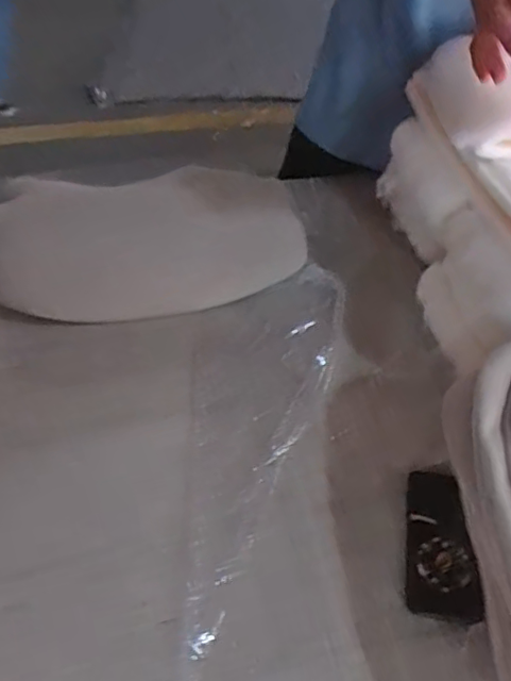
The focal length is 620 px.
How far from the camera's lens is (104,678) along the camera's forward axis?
22.90 inches

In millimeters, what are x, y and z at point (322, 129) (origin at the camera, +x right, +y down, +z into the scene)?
(120, -376, 1110)

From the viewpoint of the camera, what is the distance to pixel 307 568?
0.651m

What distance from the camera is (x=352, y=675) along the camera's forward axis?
0.590 meters

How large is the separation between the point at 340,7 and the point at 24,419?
74.5 centimetres

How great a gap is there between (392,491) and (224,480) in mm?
200

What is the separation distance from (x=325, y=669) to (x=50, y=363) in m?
0.491

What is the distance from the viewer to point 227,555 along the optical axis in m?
0.649

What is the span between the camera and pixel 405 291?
903mm

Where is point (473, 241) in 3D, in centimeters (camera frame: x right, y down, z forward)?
(26.9, -12.3, 75.9)

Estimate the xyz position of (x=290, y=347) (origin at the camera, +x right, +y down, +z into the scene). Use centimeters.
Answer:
(4.8, 1.0, 83.7)

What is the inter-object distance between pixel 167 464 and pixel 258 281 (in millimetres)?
306

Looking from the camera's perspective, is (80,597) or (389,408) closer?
(80,597)

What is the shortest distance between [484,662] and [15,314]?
69.8 centimetres

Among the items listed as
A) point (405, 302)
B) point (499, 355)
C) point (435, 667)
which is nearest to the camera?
point (435, 667)

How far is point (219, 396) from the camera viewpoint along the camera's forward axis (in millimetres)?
768

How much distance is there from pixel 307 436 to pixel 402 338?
209mm

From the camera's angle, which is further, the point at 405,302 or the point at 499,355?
the point at 405,302

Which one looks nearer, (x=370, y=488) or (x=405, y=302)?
(x=370, y=488)

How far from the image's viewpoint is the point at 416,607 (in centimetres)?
63.6

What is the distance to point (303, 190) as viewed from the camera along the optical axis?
1.062m

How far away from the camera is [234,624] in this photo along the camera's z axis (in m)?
0.610

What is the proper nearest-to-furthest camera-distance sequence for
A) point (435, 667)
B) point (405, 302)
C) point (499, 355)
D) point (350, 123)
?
1. point (435, 667)
2. point (499, 355)
3. point (405, 302)
4. point (350, 123)
